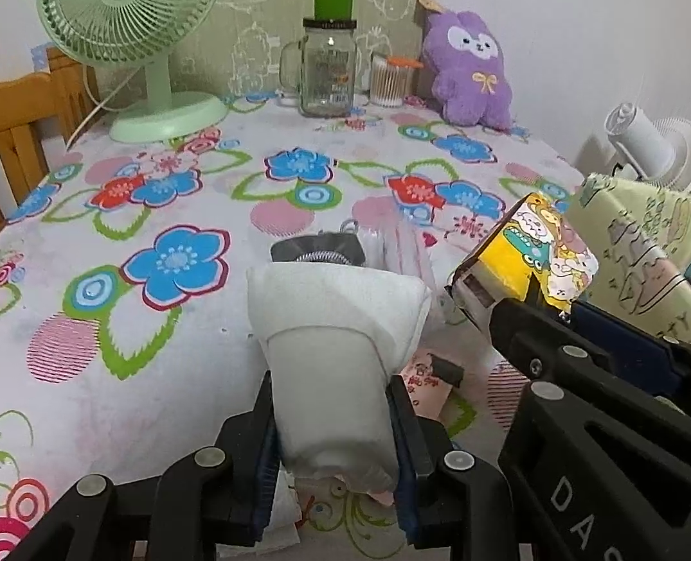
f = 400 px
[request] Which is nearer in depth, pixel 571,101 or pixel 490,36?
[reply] Going with pixel 490,36.
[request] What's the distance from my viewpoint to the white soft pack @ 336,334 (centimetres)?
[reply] About 10.5 cm.
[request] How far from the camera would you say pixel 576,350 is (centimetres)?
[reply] Roughly 8.9 cm from the viewpoint.
